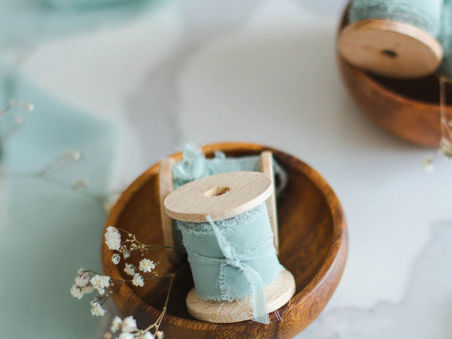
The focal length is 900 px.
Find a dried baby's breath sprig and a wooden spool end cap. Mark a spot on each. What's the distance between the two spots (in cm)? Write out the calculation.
Dried baby's breath sprig: pixel (126, 329), depth ~ 39.3 cm
Wooden spool end cap: pixel (241, 306), depth ~ 40.7 cm
Gap in the image plane ~ 5.1 cm
Depth gap = 40.7 - 39.3 = 1.4 cm
Straight-line distance = sqrt(gap in the image plane**2 + depth gap**2) = sqrt(5.1**2 + 1.4**2) = 5.3 cm
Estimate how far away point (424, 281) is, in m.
0.48
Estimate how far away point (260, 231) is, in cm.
40.7
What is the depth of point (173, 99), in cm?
56.5
